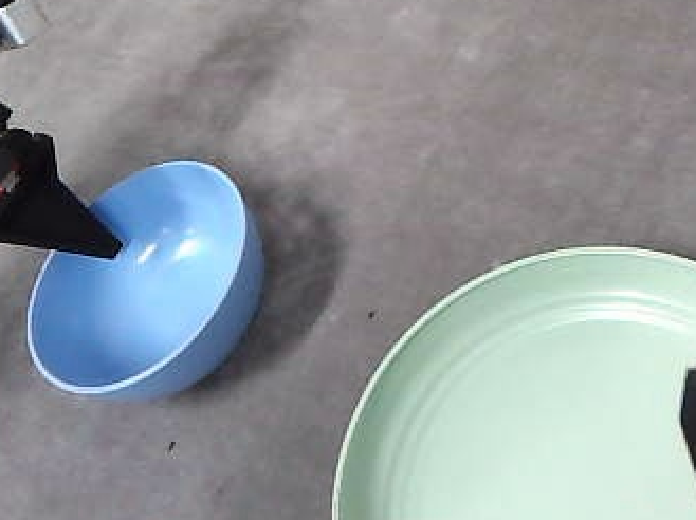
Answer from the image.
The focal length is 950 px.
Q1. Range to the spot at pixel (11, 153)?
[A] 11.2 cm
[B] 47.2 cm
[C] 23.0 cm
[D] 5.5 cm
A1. B

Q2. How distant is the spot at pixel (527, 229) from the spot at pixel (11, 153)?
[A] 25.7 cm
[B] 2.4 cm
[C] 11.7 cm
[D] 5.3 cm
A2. A

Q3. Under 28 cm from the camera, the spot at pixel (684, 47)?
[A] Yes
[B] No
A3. B

